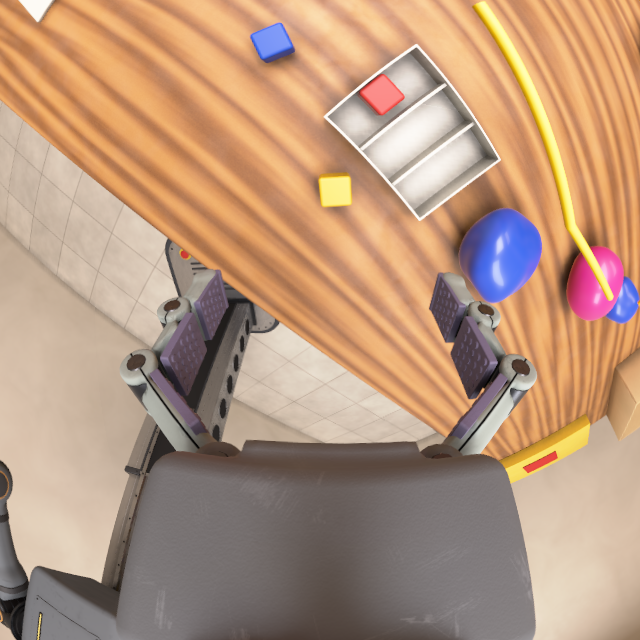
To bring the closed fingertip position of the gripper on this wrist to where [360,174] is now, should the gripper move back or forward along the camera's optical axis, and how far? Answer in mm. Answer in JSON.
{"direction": "forward", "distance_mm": 166}

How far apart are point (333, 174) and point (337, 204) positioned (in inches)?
1.41

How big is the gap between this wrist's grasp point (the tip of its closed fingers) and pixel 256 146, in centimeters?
24.8

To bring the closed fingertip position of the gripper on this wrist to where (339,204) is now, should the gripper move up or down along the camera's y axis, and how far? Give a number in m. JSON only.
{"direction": "up", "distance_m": 0.114}

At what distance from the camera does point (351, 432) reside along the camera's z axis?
217.7 cm

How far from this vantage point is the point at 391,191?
0.32 m

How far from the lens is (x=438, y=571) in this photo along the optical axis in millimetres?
30

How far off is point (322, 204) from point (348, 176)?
0.04 meters

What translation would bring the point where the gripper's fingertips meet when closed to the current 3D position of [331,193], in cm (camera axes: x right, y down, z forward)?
(0.8, -12.4, 15.7)

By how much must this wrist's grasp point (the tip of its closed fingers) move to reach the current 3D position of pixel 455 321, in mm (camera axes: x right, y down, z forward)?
(54, 17, -24)

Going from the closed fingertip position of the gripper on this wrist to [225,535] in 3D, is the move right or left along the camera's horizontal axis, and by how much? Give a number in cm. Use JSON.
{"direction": "left", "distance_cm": 2.0}

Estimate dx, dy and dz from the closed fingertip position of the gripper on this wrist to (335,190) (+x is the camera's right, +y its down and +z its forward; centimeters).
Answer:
(1.2, -12.7, 15.5)

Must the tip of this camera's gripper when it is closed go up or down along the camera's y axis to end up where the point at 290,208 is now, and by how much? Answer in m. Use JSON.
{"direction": "up", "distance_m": 0.123}

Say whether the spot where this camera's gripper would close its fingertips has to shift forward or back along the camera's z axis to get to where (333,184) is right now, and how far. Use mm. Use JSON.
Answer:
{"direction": "forward", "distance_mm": 150}

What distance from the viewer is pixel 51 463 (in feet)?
2.60

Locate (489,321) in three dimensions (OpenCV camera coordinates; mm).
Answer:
(68, 1, 101)

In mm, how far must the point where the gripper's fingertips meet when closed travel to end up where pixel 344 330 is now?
329

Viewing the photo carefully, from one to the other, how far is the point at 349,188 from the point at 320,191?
0.106 feet

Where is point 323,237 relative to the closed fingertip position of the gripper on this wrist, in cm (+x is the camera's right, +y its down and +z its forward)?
(0.0, -9.1, 22.2)

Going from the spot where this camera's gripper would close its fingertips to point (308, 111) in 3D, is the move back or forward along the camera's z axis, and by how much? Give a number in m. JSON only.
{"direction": "forward", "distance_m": 0.119}
